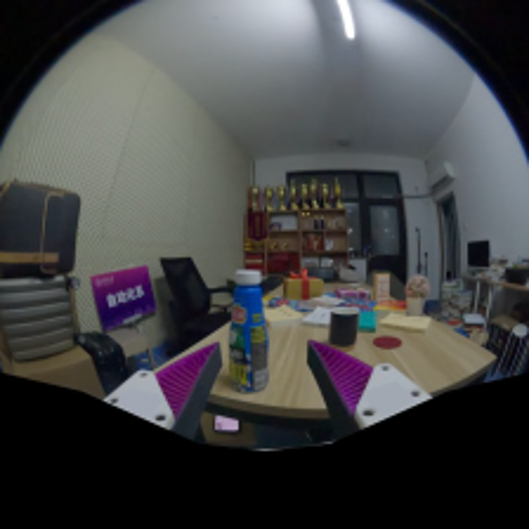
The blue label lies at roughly 32.2 cm from the camera.
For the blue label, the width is 6.3 cm.
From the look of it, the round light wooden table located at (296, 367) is 41.5 cm from the camera.
